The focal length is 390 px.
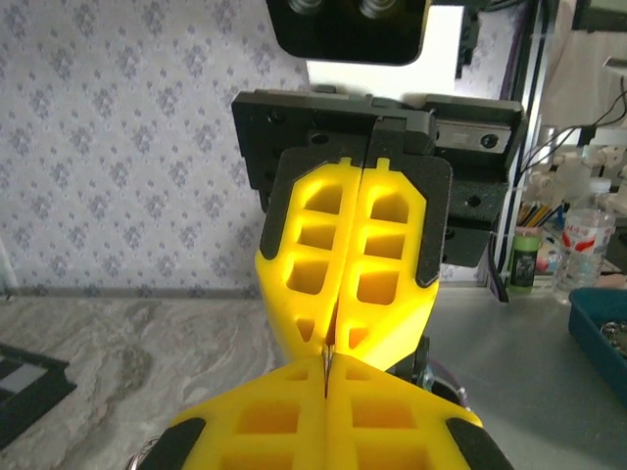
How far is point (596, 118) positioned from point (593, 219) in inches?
6.51

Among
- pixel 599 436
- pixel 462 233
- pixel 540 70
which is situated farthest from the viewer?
pixel 540 70

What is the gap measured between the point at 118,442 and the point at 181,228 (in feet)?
1.341

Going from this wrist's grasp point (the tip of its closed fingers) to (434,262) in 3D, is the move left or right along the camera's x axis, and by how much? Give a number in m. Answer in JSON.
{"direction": "right", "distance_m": 0.030}

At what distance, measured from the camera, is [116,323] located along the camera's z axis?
26.14 inches

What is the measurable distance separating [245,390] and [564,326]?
718mm

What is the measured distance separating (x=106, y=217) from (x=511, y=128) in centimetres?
79.7

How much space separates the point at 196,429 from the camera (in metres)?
0.061

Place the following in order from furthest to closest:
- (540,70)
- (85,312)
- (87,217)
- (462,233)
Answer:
1. (87,217)
2. (85,312)
3. (540,70)
4. (462,233)

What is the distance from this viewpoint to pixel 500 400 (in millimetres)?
497

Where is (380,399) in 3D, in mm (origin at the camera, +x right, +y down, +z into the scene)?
(12, 30, 71)

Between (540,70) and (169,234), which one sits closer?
(540,70)

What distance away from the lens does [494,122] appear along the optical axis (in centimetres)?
13.3

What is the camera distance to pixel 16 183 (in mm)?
738

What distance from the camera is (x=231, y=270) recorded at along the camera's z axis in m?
0.796

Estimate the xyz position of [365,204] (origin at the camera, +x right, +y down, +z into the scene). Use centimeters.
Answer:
(1.4, -0.9, 11.1)

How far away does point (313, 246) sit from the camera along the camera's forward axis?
0.115m

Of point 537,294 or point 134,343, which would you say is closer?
point 134,343

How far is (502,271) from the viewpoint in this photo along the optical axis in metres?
0.734

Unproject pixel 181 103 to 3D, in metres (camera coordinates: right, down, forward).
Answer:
(-0.240, -0.233, 0.672)

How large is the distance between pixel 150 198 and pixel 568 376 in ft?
2.486

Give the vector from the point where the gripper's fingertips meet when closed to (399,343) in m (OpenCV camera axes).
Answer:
(0.020, -0.007, 0.009)

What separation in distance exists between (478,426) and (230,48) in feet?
2.262

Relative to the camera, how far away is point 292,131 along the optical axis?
0.447 feet

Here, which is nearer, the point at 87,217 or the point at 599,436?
the point at 599,436

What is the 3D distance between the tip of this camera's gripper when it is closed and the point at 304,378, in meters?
0.014

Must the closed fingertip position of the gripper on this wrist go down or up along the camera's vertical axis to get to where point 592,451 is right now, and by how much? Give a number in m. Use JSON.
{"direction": "down", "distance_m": 0.208}
